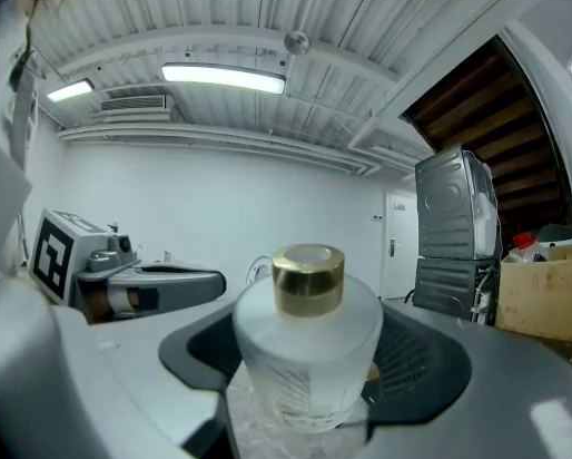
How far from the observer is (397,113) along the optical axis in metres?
1.265

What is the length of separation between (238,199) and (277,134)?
3.830 ft

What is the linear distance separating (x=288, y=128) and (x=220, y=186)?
50.08 inches

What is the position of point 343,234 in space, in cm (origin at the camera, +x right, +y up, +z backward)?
(88.7, -8.3, -250.1)

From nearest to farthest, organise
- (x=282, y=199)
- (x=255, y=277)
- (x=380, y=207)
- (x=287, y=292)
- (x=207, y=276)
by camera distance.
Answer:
1. (x=287, y=292)
2. (x=207, y=276)
3. (x=255, y=277)
4. (x=282, y=199)
5. (x=380, y=207)

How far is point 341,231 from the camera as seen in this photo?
8.200ft

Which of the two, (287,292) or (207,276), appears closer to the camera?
(287,292)

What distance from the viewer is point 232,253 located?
7.426 ft

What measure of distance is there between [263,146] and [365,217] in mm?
1967

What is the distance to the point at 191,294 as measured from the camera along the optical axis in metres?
0.141

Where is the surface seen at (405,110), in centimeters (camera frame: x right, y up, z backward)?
(129.1, 132.5, -131.8)

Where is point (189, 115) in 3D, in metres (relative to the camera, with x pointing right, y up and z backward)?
(-1.450, 1.614, -2.019)

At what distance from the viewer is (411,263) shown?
2628 millimetres

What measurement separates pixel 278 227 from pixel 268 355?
2.317m

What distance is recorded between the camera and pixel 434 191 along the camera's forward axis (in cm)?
96.2

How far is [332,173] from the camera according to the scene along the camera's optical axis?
2535mm

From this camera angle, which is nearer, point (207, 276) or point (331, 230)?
point (207, 276)

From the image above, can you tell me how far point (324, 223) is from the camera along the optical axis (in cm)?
246.7

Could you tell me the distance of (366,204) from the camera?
8.487ft

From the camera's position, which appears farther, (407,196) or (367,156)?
(407,196)

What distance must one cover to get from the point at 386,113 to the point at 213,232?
8.330ft

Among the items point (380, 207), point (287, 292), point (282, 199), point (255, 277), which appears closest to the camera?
point (287, 292)

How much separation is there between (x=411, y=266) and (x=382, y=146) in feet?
7.485
